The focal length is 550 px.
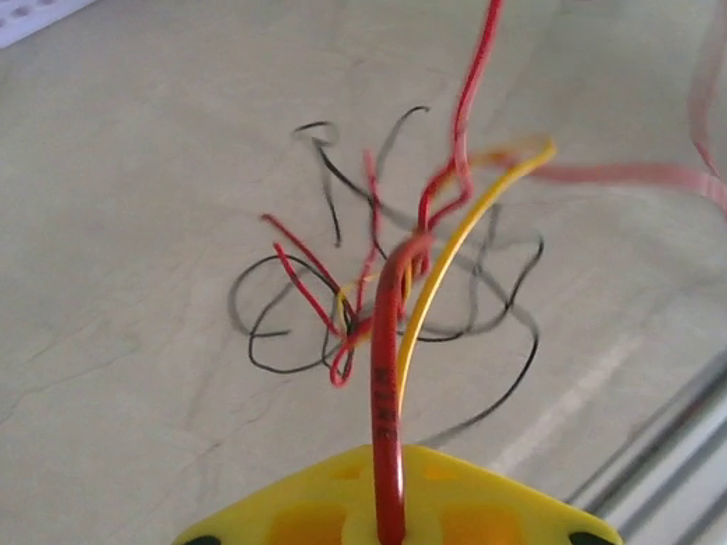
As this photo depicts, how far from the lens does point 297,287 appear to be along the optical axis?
1.025 ft

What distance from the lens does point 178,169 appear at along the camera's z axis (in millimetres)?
315

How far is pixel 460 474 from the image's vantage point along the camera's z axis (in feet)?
0.256

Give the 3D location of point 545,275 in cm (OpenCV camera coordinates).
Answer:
(11.0, 0.2, 32.6)

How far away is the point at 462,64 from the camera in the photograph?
338 mm

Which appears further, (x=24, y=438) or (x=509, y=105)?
(x=509, y=105)

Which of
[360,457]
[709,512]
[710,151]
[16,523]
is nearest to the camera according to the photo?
[360,457]

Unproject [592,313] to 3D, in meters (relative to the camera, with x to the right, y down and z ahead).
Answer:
(0.138, 0.025, 0.325)

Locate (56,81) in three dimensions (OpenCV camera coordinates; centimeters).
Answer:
(-17.4, -10.8, 31.5)

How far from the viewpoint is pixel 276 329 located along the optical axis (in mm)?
309

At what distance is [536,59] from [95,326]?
306mm

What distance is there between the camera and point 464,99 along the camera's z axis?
1.093 feet

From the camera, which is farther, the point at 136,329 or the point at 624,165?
the point at 624,165

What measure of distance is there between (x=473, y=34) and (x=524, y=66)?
39 mm

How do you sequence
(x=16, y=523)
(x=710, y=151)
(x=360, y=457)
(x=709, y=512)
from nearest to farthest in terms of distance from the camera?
(x=360, y=457) → (x=16, y=523) → (x=709, y=512) → (x=710, y=151)

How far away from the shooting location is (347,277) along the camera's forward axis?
1.035ft

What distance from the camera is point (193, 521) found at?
29.2cm

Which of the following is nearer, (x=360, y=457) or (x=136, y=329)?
(x=360, y=457)

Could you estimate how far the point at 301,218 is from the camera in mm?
318

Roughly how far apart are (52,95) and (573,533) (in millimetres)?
347

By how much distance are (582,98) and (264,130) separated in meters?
0.200

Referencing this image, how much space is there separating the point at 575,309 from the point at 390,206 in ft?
0.416

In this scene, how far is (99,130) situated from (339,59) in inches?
5.66
